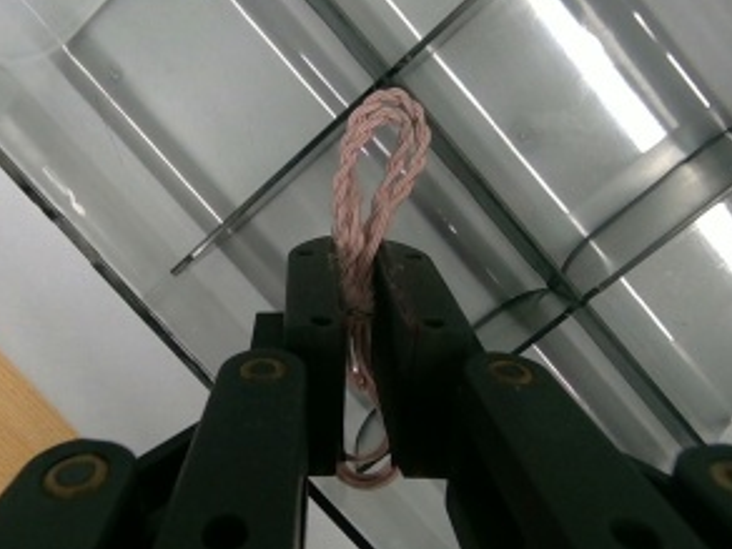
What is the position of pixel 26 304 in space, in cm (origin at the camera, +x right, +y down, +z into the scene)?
(-9.0, 0.8, 13.6)

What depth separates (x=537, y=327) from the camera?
140 millimetres

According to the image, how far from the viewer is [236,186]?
0.426 feet

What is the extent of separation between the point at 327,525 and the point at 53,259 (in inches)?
4.06

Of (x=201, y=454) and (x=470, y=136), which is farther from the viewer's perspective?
(x=470, y=136)

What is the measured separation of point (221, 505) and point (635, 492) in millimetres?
38

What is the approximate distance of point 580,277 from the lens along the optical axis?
0.138m

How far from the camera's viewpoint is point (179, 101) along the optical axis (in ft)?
0.410

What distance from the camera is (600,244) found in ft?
0.446

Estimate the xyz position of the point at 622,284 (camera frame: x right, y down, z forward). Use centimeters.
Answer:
(6.2, 0.2, 13.9)

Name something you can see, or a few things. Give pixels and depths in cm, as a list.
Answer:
- tray divider (299, 164): 12.9 cm

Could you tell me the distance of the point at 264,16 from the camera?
0.398 feet

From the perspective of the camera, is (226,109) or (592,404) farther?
(592,404)

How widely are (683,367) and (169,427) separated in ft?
0.437

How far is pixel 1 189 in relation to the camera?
0.423 feet

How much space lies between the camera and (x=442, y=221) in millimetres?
134

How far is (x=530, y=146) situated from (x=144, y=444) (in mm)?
126

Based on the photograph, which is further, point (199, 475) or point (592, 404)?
point (592, 404)
